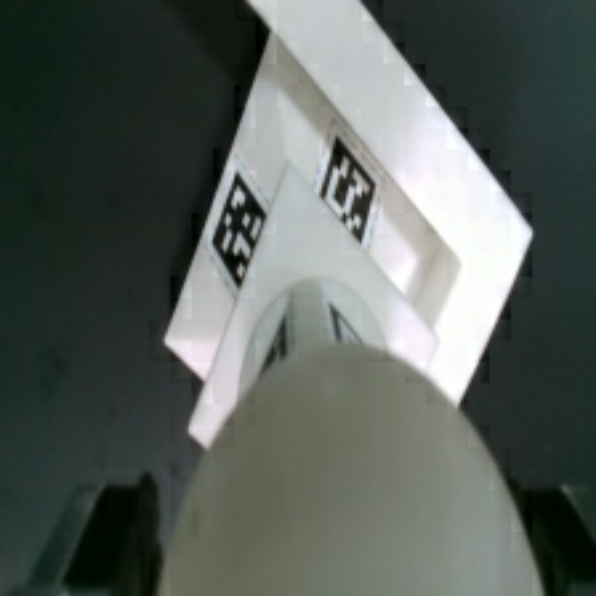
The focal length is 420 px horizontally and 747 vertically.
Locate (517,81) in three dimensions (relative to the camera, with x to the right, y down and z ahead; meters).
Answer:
(0.092, -0.051, 0.181)

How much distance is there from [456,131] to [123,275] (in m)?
0.141

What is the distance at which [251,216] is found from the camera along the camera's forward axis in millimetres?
165

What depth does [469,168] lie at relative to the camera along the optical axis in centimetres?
15.9

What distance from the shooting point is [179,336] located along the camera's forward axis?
0.586ft

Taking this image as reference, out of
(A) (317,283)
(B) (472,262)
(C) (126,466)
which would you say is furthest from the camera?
(C) (126,466)

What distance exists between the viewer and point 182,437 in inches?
7.86

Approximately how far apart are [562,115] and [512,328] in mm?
57

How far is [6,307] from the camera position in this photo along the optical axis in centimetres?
18.5

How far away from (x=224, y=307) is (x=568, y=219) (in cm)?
15.6

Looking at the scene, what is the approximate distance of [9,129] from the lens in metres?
0.172

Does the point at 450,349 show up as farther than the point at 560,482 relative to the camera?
No

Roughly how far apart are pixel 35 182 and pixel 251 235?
9.3 cm

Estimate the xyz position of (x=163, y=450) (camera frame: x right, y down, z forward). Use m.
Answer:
(-0.066, 0.042, 0.200)

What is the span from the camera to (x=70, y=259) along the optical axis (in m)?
0.183

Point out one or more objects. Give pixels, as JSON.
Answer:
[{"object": "bulb", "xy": [333, 480]}]

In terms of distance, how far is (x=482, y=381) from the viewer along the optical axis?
0.204m

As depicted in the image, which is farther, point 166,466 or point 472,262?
point 166,466
